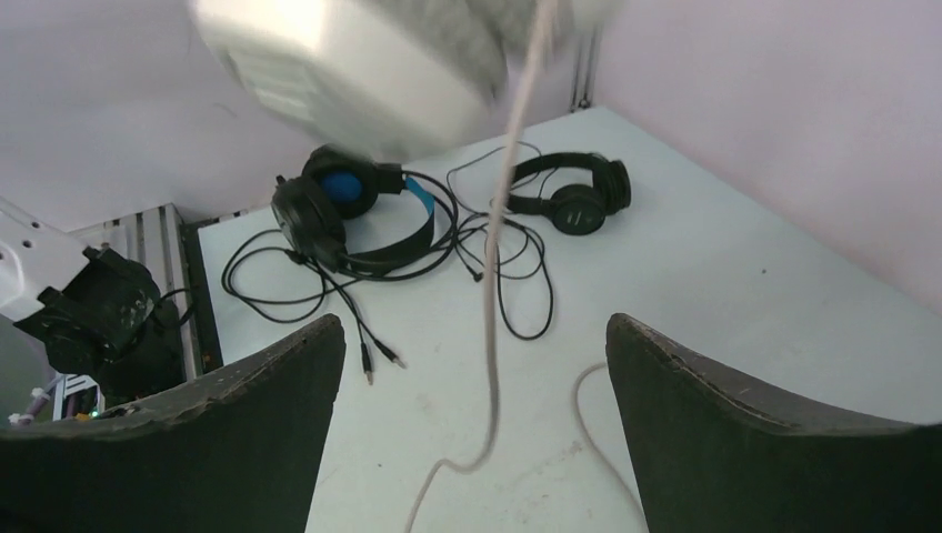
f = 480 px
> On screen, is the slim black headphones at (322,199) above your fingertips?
Yes
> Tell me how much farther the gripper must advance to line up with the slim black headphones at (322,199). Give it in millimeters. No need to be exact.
327 mm
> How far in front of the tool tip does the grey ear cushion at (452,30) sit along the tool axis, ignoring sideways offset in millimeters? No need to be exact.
62 mm
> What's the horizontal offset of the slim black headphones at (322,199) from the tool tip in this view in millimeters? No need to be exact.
Left by 174 mm
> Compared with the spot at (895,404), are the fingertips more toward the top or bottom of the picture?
Top
